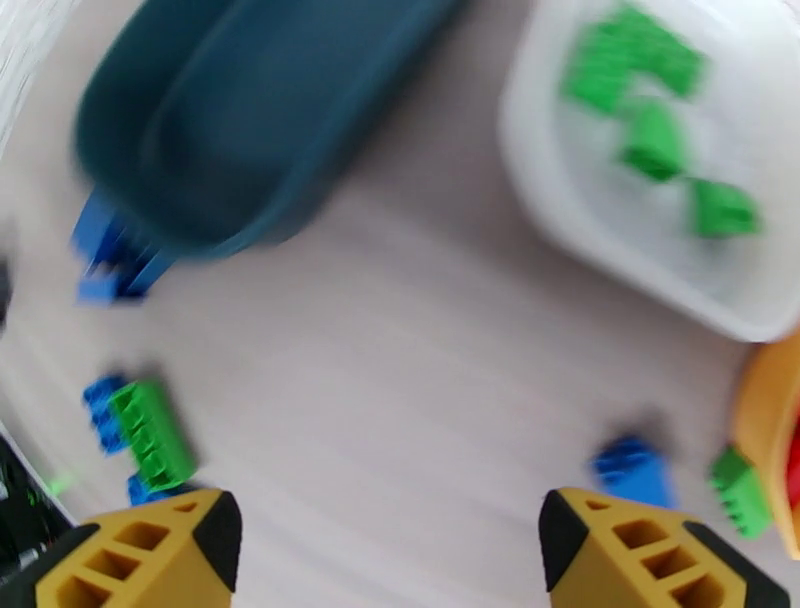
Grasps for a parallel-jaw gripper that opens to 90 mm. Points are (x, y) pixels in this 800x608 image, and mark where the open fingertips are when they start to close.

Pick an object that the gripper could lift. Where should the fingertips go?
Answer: [[120, 456], [172, 395]]

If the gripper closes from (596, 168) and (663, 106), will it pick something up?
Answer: Yes

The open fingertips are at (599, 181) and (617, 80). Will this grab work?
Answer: No

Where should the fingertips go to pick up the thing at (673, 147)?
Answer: [[624, 204], [658, 94]]

